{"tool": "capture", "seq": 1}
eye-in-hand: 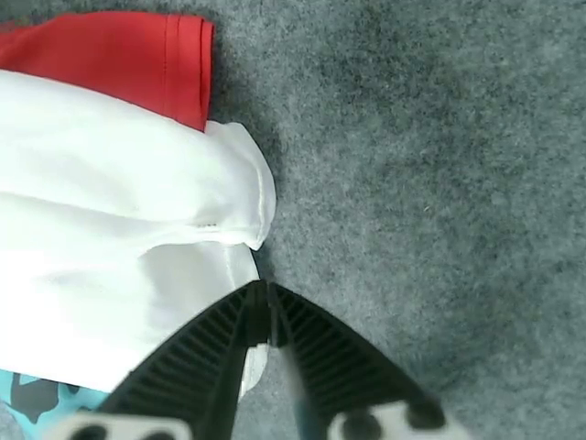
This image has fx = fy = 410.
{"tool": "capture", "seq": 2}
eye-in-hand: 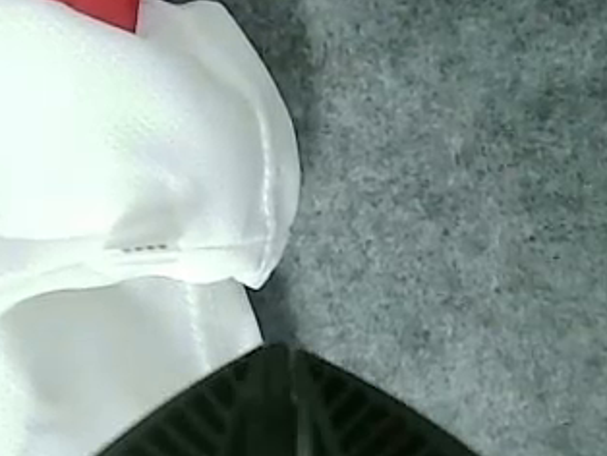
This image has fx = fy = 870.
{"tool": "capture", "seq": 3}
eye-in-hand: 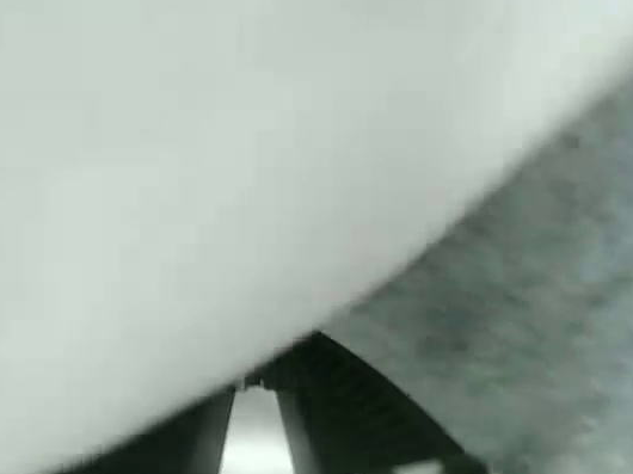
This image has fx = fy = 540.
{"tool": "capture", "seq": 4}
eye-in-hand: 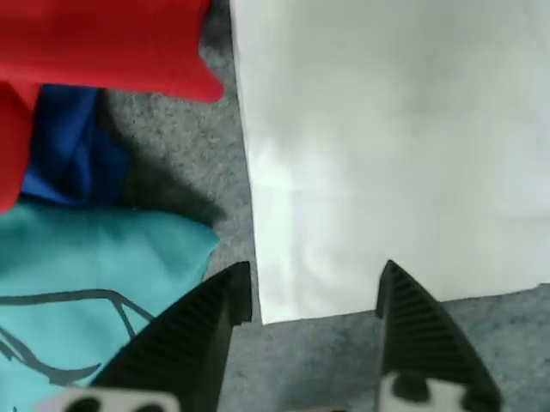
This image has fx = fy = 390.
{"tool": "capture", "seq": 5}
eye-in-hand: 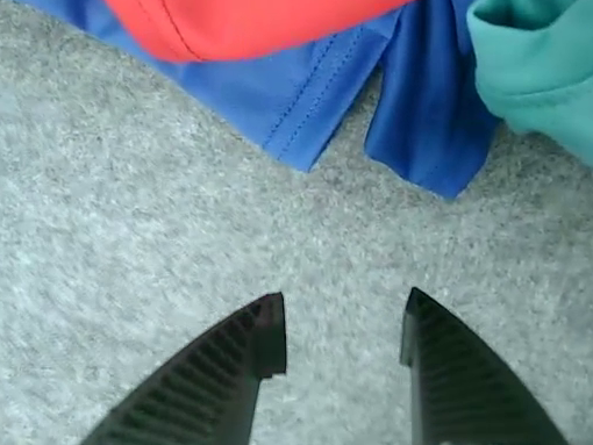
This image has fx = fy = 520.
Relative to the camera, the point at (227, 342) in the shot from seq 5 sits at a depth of 11.1 cm.
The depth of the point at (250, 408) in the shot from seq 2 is 11.7 cm.
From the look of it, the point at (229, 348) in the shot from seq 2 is 20.8 cm from the camera.
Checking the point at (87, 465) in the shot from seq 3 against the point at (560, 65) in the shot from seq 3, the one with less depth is the point at (87, 465) in the shot from seq 3.
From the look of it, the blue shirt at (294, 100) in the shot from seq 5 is 18.0 cm from the camera.
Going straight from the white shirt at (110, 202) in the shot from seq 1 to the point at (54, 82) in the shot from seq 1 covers 4.8 cm.
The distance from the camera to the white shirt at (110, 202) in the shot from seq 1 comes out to 16.0 cm.
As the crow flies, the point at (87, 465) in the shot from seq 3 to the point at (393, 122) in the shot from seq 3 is 7.8 cm.
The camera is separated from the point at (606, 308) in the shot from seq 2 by 22.9 cm.
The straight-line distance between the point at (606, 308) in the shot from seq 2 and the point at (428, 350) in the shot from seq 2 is 4.9 cm.
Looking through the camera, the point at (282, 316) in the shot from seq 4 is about 21.8 cm away.
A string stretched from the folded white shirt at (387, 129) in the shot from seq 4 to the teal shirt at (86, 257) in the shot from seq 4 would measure 13.3 cm.
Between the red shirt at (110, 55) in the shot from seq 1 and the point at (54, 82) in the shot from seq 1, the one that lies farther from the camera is the red shirt at (110, 55) in the shot from seq 1.
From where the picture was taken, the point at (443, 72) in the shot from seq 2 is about 21.9 cm away.
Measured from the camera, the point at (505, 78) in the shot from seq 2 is 21.8 cm away.
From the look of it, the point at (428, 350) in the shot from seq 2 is 23.6 cm from the camera.
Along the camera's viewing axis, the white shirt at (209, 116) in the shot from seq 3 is 9.6 cm out.
